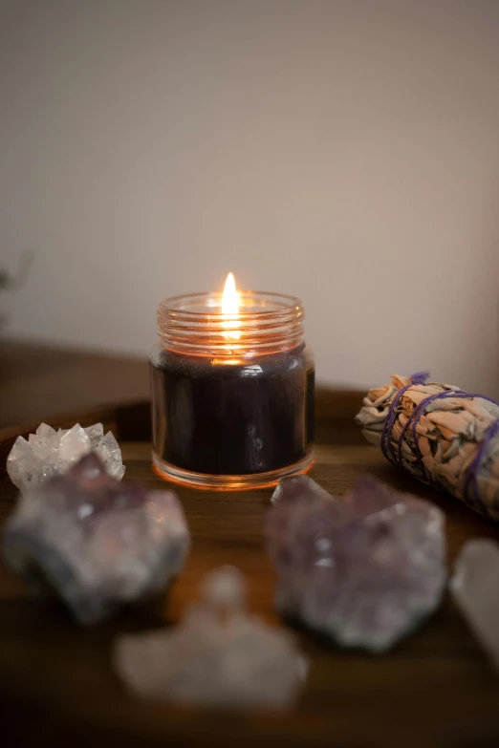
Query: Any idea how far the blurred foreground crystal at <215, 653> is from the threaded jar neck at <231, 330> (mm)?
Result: Approximately 157 millimeters.
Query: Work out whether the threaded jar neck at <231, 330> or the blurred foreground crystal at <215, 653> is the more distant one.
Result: It's the threaded jar neck.
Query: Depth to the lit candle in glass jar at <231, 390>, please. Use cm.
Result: 42.8 centimeters, roughly.
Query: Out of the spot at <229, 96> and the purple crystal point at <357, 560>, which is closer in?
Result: The purple crystal point at <357, 560> sits closer.
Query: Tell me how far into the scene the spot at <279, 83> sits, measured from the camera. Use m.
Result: Approximately 0.559 meters.
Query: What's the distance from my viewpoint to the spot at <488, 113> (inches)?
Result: Approximately 20.6 inches.
